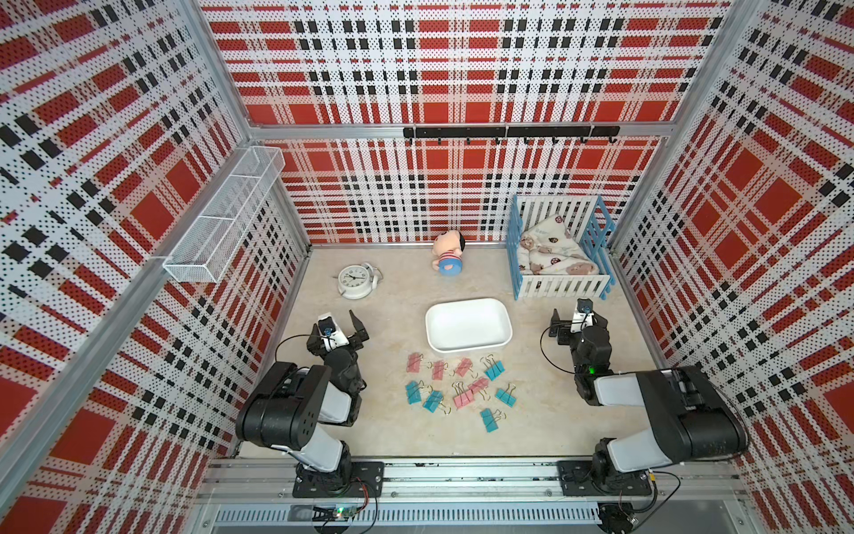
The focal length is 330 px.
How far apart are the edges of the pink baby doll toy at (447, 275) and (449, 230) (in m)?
0.167
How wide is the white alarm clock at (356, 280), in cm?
14.3
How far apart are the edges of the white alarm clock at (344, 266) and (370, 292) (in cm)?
12.6
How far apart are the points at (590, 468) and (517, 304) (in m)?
0.481
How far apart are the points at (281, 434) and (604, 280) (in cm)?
94.4
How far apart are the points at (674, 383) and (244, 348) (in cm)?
101.2
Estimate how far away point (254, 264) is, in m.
0.967
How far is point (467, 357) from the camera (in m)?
0.939
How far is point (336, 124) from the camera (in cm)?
91.4
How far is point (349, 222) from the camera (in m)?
1.214
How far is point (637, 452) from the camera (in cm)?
56.9
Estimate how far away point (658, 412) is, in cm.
47.5
